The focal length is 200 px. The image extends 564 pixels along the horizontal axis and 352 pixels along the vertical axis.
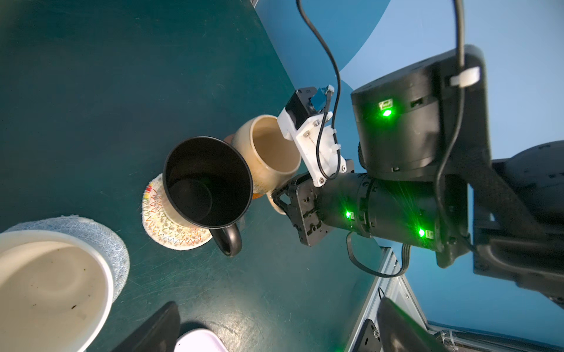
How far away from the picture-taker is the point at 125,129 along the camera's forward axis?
250mm

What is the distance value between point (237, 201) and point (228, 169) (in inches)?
1.50

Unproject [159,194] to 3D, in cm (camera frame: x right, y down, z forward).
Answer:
(-15.4, 0.5, 25.4)

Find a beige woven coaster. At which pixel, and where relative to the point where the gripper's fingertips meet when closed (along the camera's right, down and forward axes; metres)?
(170,225), offset (-0.138, -0.009, 0.160)

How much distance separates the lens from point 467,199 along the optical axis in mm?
119

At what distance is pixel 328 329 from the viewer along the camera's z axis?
0.378 metres

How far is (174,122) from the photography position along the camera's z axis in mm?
287

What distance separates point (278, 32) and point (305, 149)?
392 mm

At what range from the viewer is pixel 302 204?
201mm

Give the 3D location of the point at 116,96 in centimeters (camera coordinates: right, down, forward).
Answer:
(-20.7, -11.4, 25.2)

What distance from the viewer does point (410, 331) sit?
69 millimetres

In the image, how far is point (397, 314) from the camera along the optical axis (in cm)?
7.7

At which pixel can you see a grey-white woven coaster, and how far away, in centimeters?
(91, 232), 21.0 centimeters

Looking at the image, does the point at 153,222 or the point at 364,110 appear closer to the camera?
the point at 364,110

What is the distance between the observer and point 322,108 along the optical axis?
19.9 centimetres

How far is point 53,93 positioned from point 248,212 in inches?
10.44

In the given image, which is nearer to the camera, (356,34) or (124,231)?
(124,231)

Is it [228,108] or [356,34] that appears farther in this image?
[356,34]

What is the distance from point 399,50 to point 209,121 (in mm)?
357
